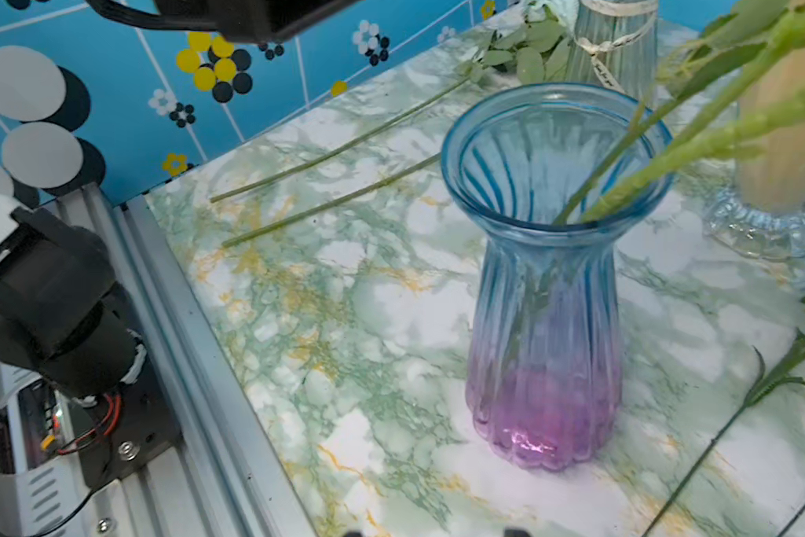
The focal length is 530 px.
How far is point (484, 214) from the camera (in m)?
0.218
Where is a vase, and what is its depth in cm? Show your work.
Location: (529, 141)
Edges: (547, 84), (586, 458)
Apparent size = √((586 − 547)² + (458 − 84)²) = 376 px
True size ≈ 21.2 cm
Distance = focal length × true size ÷ apparent size = 530 × 21.2 ÷ 376 = 29.9 cm
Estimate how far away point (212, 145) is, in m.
0.732
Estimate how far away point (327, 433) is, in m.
0.403
